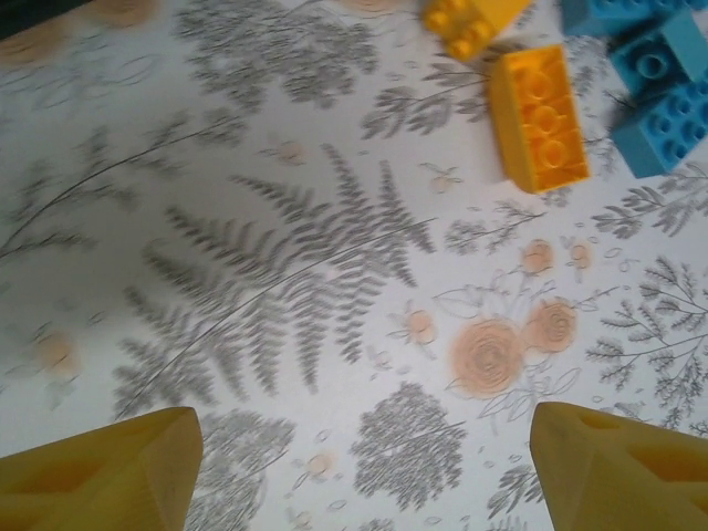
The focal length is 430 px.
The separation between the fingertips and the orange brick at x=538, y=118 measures 17.2 cm.
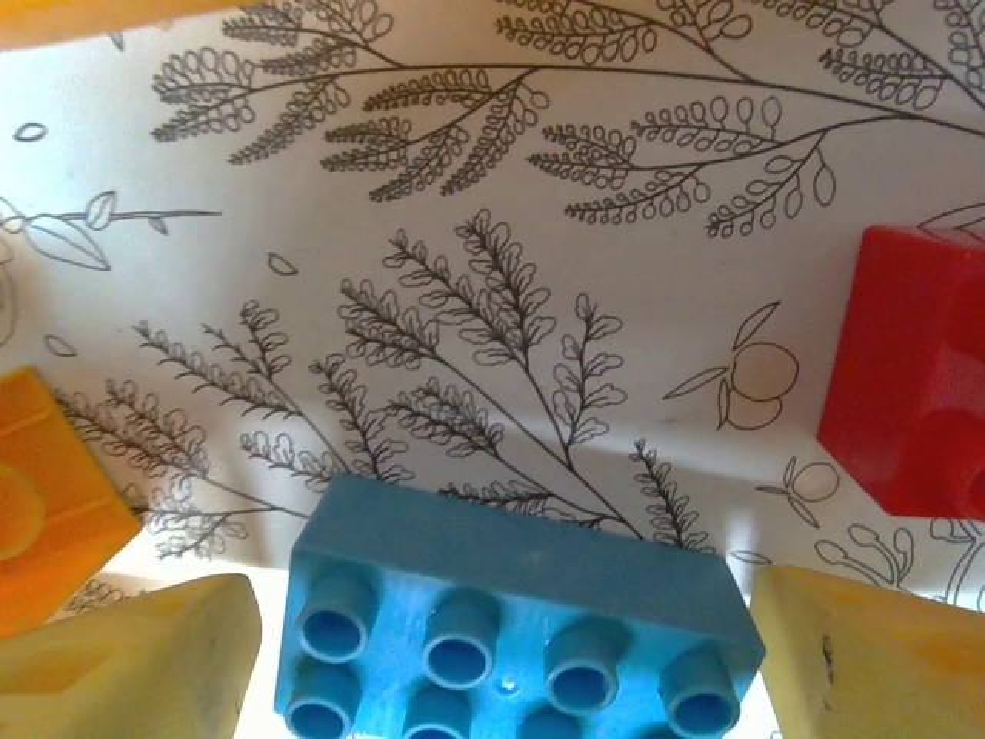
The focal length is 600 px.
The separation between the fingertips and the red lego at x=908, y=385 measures 6.2 cm.
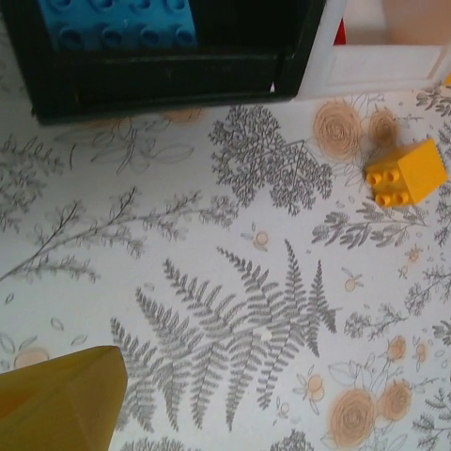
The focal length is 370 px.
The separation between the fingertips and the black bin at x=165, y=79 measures 12.3 cm.
